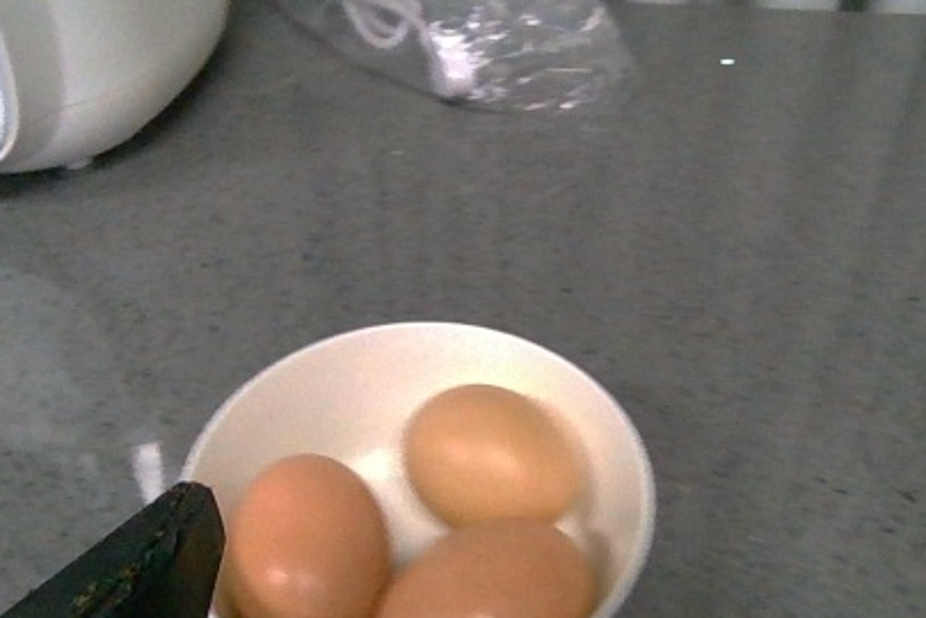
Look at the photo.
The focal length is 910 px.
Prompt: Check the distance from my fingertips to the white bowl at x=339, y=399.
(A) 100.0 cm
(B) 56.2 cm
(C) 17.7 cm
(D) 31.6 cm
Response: (C) 17.7 cm

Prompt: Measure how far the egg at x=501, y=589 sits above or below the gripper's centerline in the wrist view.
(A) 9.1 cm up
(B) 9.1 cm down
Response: (B) 9.1 cm down

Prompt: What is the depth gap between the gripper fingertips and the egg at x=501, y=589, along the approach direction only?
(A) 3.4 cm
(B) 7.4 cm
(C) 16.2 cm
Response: (B) 7.4 cm

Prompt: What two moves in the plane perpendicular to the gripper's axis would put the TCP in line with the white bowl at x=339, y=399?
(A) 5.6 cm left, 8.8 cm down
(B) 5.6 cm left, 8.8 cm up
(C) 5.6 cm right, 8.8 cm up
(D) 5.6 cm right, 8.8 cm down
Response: (A) 5.6 cm left, 8.8 cm down

